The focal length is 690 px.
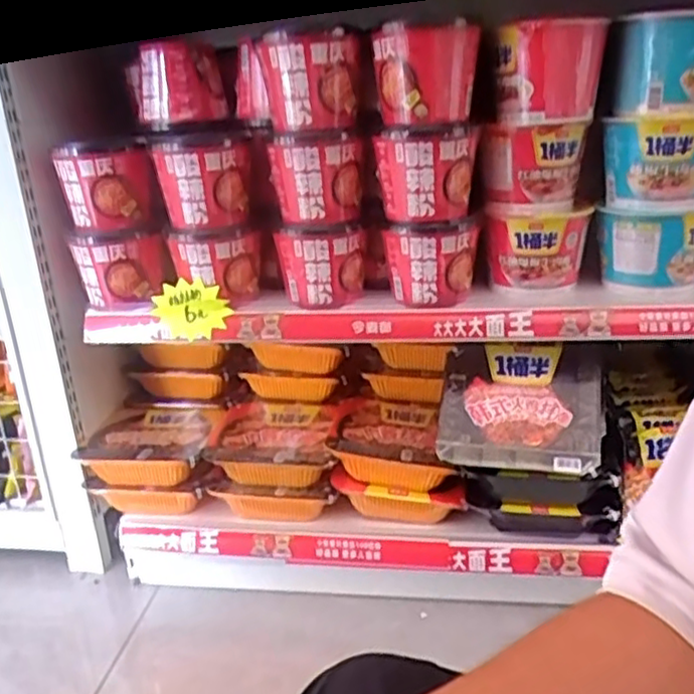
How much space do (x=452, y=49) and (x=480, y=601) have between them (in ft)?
2.380

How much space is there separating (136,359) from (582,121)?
2.386 ft

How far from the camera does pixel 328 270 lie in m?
0.861

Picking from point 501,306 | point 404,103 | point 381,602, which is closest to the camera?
point 404,103

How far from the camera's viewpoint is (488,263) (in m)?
0.866

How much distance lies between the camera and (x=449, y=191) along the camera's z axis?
2.613 ft

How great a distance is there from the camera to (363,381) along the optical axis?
109.2 centimetres

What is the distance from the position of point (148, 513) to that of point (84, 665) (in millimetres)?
215

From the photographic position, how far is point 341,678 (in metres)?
0.555

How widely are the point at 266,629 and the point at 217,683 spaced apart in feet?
0.327

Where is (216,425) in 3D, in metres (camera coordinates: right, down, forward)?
(-0.197, 0.119, 1.043)

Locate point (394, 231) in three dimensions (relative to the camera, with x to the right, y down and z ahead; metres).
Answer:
(0.057, -0.138, 0.825)

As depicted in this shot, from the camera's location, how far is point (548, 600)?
0.932 metres

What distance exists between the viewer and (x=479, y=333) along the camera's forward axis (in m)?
0.848

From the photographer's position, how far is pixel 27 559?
111.2 centimetres

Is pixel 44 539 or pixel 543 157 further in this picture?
pixel 44 539

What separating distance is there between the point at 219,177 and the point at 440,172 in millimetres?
258

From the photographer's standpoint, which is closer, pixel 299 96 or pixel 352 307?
pixel 299 96

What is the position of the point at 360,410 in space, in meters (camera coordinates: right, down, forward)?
(0.021, 0.097, 1.044)

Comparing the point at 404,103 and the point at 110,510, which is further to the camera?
the point at 110,510

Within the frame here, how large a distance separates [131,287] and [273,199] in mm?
219

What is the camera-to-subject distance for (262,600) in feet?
3.394

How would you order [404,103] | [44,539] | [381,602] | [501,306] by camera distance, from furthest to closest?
[44,539], [381,602], [501,306], [404,103]
